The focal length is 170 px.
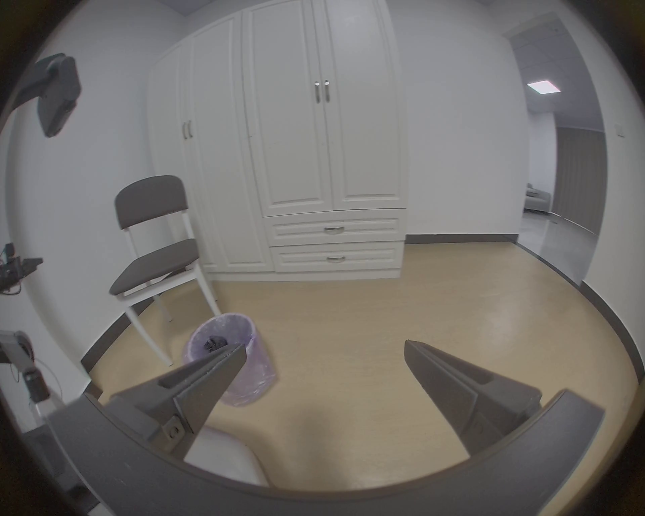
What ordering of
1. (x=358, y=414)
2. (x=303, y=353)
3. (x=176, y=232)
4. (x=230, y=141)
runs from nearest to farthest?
(x=358, y=414) → (x=303, y=353) → (x=230, y=141) → (x=176, y=232)

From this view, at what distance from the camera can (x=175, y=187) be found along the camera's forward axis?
2.248 feet

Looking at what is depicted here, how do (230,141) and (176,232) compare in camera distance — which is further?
(176,232)

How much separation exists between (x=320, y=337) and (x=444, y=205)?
1476 millimetres

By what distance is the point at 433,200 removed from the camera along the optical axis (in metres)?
1.309

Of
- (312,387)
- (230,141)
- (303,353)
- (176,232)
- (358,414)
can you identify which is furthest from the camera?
(176,232)

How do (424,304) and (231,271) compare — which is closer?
(424,304)

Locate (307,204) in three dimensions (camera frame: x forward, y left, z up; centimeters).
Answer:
(89.6, 7.6, 28.4)

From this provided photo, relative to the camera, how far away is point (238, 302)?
3.229 ft

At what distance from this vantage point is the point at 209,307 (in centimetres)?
94.8

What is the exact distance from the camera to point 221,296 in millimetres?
1050

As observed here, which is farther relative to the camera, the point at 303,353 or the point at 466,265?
the point at 466,265

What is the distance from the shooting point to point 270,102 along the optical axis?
0.661 metres

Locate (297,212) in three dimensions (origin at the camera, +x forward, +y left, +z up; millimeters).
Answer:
(920, 132, 245)

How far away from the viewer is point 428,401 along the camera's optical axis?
41.3 cm

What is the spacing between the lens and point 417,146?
113.8 centimetres

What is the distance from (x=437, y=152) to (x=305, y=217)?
1229 millimetres

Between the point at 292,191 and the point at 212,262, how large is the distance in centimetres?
78.9

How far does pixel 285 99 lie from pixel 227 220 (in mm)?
739

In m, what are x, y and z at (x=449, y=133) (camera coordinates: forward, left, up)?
(1.034, -1.042, 1.023)

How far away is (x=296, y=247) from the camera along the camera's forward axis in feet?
3.340

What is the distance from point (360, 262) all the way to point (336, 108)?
2.722 ft

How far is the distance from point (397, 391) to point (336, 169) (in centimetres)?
96.3
